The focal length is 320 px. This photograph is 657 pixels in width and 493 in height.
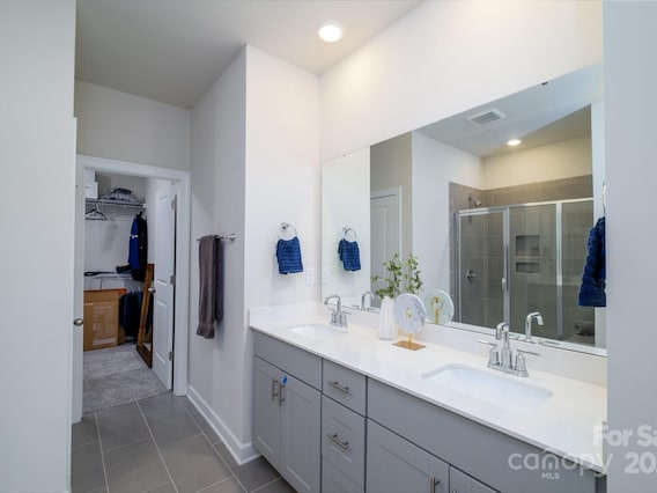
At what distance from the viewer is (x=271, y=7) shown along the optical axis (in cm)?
188

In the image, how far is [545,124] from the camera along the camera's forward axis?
1349 mm

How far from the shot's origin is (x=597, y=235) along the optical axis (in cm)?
72

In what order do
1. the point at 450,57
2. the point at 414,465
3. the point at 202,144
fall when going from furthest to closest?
the point at 202,144, the point at 450,57, the point at 414,465

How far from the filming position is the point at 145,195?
516cm

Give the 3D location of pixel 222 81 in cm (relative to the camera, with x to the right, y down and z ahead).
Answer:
(-82, -129, 258)

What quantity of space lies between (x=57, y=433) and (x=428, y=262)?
6.77 feet

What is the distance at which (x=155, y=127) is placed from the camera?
305 cm

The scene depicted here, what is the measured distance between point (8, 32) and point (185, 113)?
5.51ft

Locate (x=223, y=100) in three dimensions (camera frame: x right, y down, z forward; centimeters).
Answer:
(-80, -113, 254)

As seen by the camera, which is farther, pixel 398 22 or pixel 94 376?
pixel 94 376

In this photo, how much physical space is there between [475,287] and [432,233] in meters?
0.37

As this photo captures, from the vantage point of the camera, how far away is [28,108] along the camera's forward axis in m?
1.59

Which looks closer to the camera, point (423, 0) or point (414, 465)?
point (414, 465)

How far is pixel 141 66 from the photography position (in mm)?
2501

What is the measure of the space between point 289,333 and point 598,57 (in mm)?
1914

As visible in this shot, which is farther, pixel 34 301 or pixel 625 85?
pixel 34 301

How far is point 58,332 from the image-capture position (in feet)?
5.45

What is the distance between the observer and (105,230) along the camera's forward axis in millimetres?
5221

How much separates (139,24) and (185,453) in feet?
9.14

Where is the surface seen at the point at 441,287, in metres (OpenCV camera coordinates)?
(0.61, 0.22, 1.72)

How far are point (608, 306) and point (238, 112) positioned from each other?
2.30 metres

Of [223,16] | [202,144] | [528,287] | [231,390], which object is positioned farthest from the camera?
[202,144]
